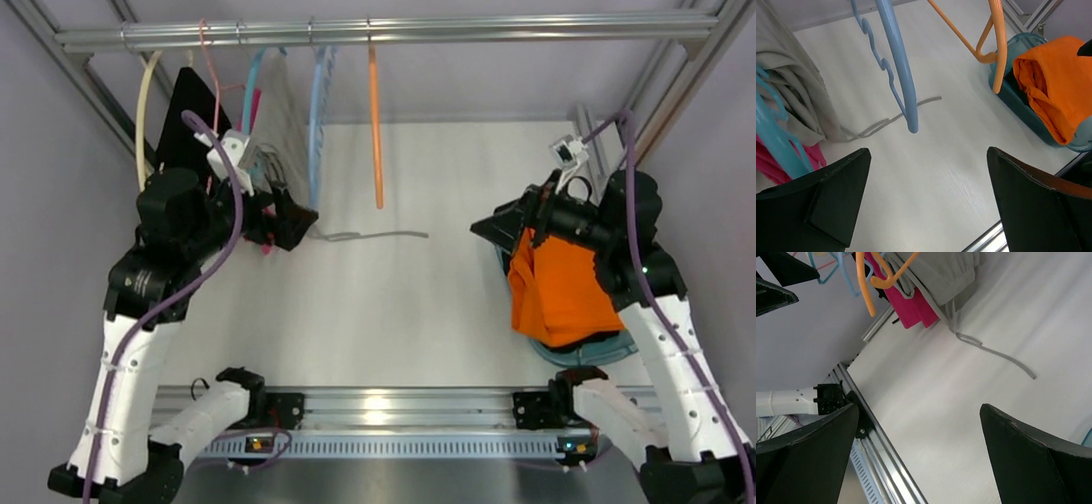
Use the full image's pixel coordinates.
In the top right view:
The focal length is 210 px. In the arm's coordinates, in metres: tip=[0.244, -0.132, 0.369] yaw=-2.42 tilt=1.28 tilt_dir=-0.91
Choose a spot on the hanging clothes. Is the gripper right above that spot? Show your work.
Hanging clothes: at (807, 97)
Going straight down, the gripper lands at: (899, 195)
Gap right in the image ≈ -0.136 m
Gap up in the image ≈ 0.095 m
Image right, in the arm's axes = (cos(yaw), sin(yaw)) = (cos(-2.42), sin(-2.42)) = (-0.751, -0.661)
Image up, in the arm's axes = (-sin(yaw), cos(yaw)) = (0.661, -0.751)
Move = gap right × image right + gap up × image up = -0.136 × (-0.751, -0.661) + 0.095 × (0.661, -0.751) = (0.165, 0.019) m
Goal = tip + move = (0.244, -0.132) + (0.165, 0.019) = (0.409, -0.113) m
Length of the move = √(0.165² + 0.019²) = 0.166 m
Lined up (within 0.02 m)? 0.166 ≥ 0.02, so no
